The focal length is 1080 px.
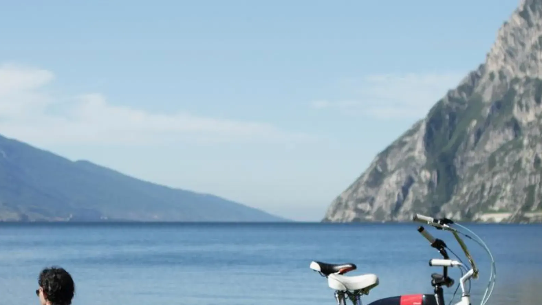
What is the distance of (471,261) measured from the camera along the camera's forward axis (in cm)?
973

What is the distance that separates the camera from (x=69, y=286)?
1182 centimetres

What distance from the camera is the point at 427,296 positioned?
9889mm

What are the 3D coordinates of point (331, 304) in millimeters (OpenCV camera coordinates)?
(2877, 7230, 51367)

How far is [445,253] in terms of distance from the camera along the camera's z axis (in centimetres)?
995

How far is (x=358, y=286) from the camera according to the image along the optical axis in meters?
10.0

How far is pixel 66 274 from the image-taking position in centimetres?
1182

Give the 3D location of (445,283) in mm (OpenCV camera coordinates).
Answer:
(1616, 1217, 9997)

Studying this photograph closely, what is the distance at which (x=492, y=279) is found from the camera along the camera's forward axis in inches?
405

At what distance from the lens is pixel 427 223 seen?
9.37m

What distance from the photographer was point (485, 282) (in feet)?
232
